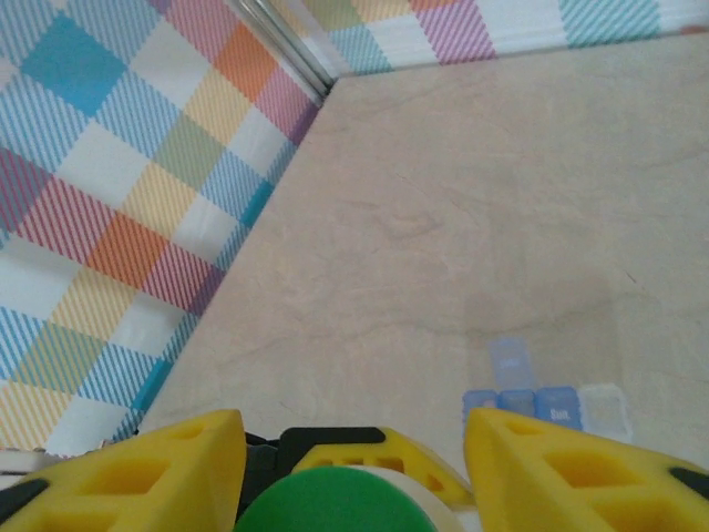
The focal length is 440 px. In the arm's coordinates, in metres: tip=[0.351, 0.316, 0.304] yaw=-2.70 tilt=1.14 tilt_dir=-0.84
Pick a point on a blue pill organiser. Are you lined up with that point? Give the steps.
Blue pill organiser: pixel (537, 402)
Going straight down, the gripper lands at: (465, 473)
Error right in the picture ≈ -0.008 m (measured parallel to the ground, though from here the point appears right of the landing spot)
Error up in the picture ≈ 0.075 m
Picture right, in the arm's axes = (cos(yaw), sin(yaw)) = (cos(-2.70), sin(-2.70)) = (-0.904, -0.427)
Picture up, in the arm's axes = (-sin(yaw), cos(yaw)) = (0.427, -0.904)
Move = error right × picture right + error up × picture up = -0.008 × (-0.904, -0.427) + 0.075 × (0.427, -0.904) = (0.039, -0.064) m
New position = tip + move = (0.351, 0.316) + (0.039, -0.064) = (0.390, 0.252) m
Distance to move = √(0.039² + (-0.064)²) = 0.075 m
Lined up (within 0.02 m)? 0.075 ≥ 0.02, so no
